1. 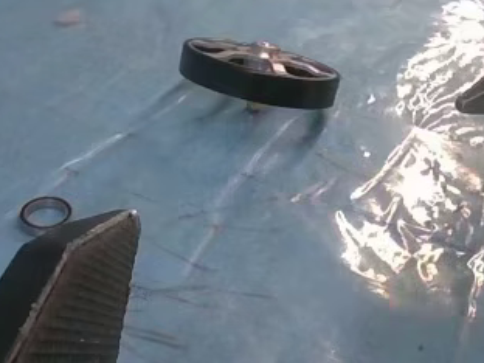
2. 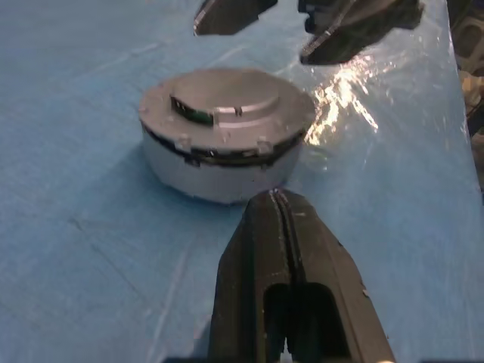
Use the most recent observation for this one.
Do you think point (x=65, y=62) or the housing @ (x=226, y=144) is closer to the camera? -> The housing @ (x=226, y=144).
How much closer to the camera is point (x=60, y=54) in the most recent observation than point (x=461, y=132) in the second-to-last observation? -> 0.070 meters.
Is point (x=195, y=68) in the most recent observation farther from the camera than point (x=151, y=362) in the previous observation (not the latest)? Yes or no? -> Yes.
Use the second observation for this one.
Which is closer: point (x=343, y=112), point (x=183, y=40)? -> Point (x=343, y=112).
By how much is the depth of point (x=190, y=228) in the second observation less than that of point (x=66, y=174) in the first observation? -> 0.115 meters.
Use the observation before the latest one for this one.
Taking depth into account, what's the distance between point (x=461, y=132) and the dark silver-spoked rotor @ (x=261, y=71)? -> Approximately 0.118 meters.
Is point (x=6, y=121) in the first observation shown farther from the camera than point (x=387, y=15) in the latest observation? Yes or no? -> Yes.
